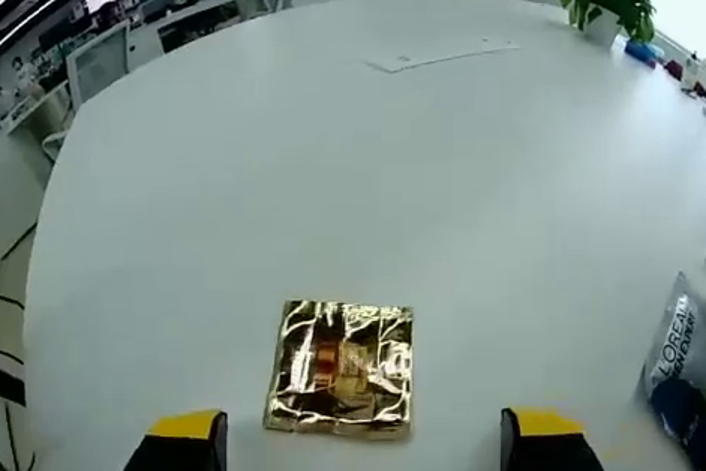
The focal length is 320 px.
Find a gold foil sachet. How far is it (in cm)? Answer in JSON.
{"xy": [341, 386], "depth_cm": 13.2}
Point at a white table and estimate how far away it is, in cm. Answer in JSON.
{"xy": [323, 164], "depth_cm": 21.7}
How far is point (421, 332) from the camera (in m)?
0.145
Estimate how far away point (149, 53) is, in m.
1.253
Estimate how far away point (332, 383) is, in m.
0.133
